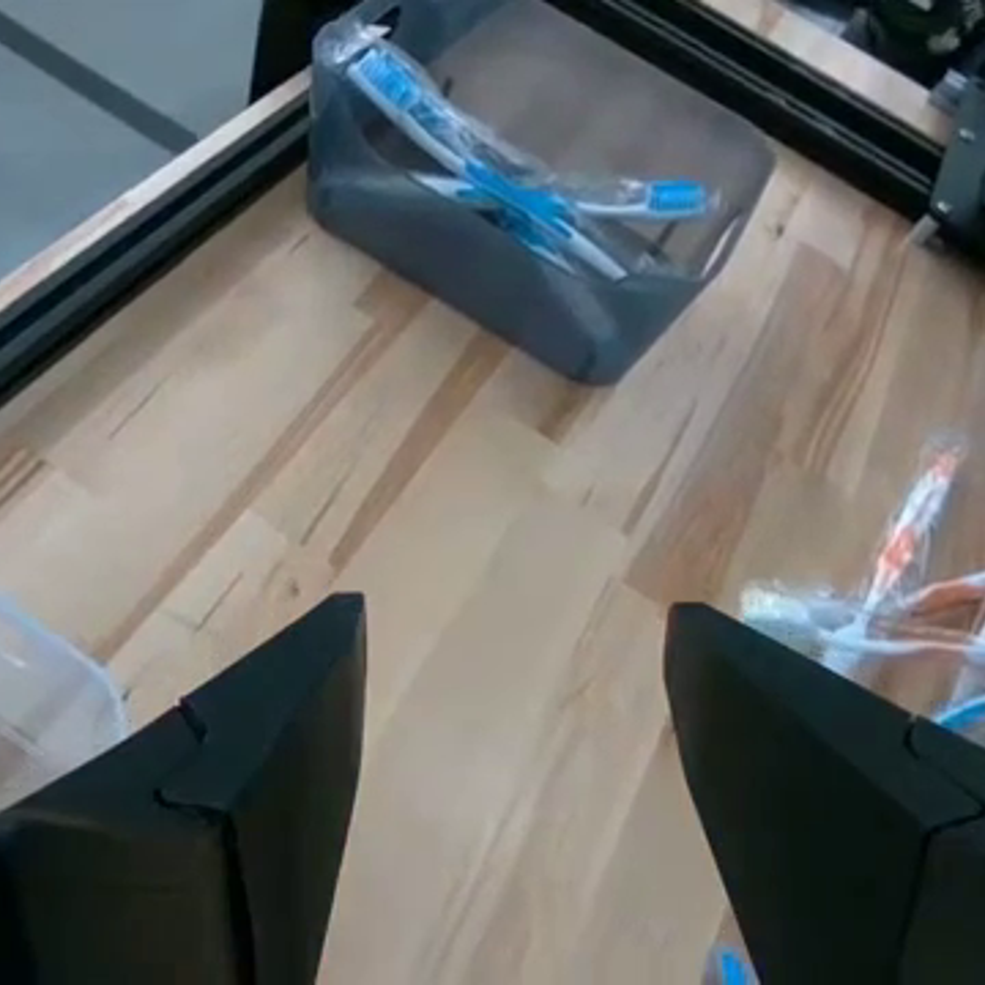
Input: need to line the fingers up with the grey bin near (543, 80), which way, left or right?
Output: Hmm, right.
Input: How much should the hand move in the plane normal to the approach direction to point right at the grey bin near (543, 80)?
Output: Move 0.042 m right and 0.106 m up.
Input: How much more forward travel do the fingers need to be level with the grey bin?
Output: I'd say 0.431 m.
